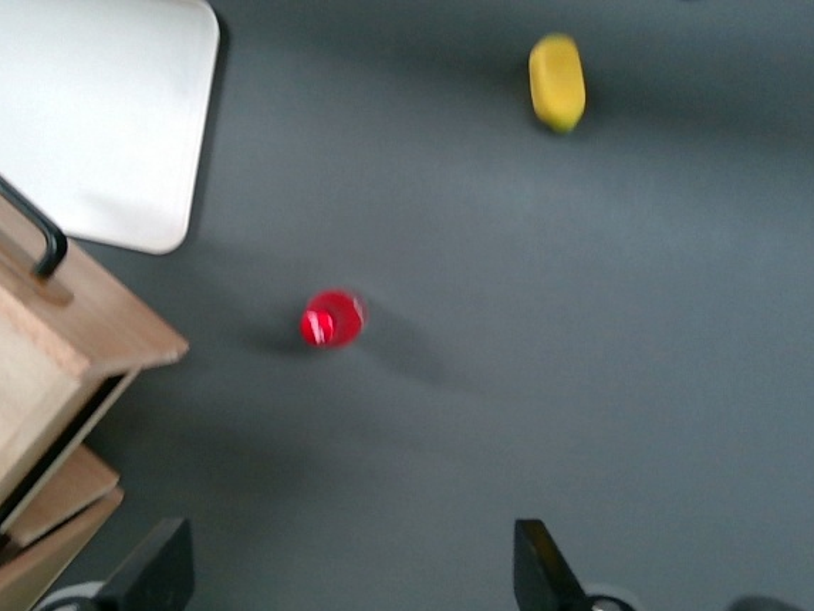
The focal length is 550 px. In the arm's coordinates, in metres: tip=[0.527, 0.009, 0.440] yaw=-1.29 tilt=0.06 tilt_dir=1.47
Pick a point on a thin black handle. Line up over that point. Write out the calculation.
Thin black handle: pixel (54, 252)
Where the gripper would land: (396, 345)
Error right in the image ≈ -0.206 m
Error up in the image ≈ 0.093 m
Image right, in the arm's axes = (cos(yaw), sin(yaw)) = (cos(-1.29), sin(-1.29)) = (0.277, -0.961)
Image up, in the arm's axes = (-sin(yaw), cos(yaw)) = (0.961, 0.277)
Move = error right × image right + error up × image up = -0.206 × (0.277, -0.961) + 0.093 × (0.961, 0.277) = (0.032, 0.224) m
Target = tip + move = (0.527, 0.009) + (0.032, 0.224) = (0.559, 0.233) m
Distance to move = √(0.032² + 0.224²) = 0.226 m
Lined up before the move (within 0.02 m)? 0.226 ≥ 0.02, so no
